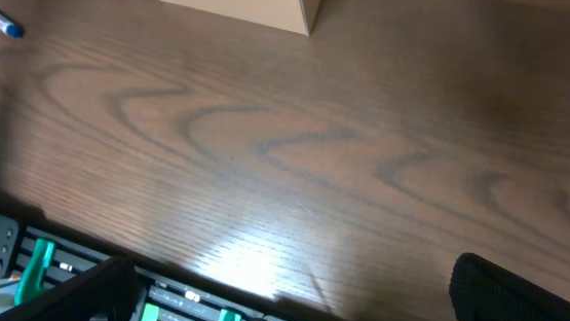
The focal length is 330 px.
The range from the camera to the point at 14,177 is 42.3 cm.
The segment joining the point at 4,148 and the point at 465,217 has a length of 55.6 cm.
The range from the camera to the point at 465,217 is 33.8 cm.
